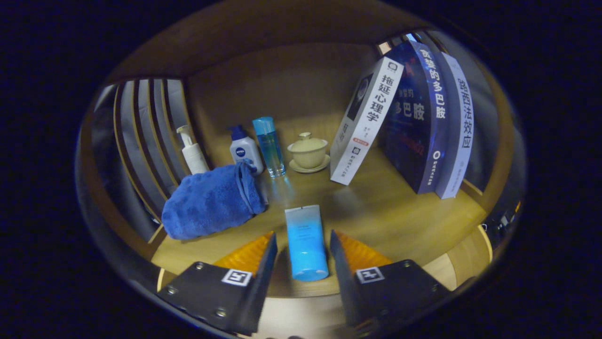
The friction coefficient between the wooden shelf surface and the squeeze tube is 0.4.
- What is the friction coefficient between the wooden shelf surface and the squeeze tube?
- The friction coefficient between the shelf surface and the squeeze tube is 0.4.
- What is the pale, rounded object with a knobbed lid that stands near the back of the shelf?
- It is a lidded tea bowl resting on a saucer.
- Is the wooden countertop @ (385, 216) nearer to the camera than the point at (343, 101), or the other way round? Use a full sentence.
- Weighing the point at (343, 101) against the wooden countertop @ (385, 216) for camera distance, the nearer is the wooden countertop @ (385, 216).
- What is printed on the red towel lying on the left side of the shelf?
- The towel on the left side is blue rather than red, and no print is visible on it.
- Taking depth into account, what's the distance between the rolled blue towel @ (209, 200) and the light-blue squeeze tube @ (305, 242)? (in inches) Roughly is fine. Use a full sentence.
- The light-blue squeeze tube @ (305, 242) lies at a distance from the rolled blue towel @ (209, 200) of about 5 inches.
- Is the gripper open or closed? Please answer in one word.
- Open.
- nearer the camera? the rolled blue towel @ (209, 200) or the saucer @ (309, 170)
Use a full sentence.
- From the camera's viewpoint, the closer of the rolled blue towel @ (209, 200) and the saucer @ (309, 170) is the rolled blue towel.
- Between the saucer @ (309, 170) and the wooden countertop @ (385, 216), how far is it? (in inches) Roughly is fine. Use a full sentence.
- The saucer @ (309, 170) lies at a distance from the wooden countertop @ (385, 216) of about 7 inches.
